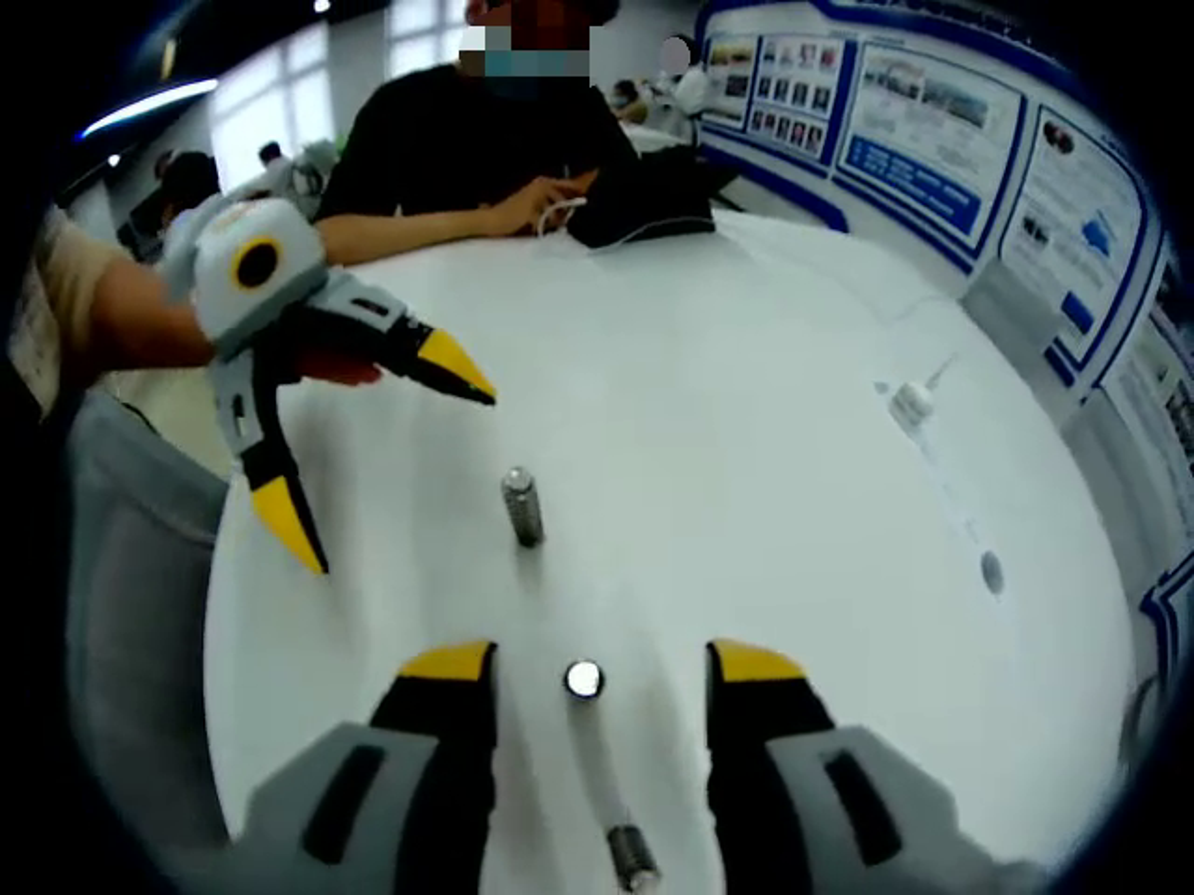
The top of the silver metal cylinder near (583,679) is 2.3 inches above the tabletop.
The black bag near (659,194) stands 4.5 inches high.
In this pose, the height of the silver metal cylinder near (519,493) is 2.2 inches.
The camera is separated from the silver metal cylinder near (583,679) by 4.6 inches.
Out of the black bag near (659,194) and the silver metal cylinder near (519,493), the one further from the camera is the black bag.
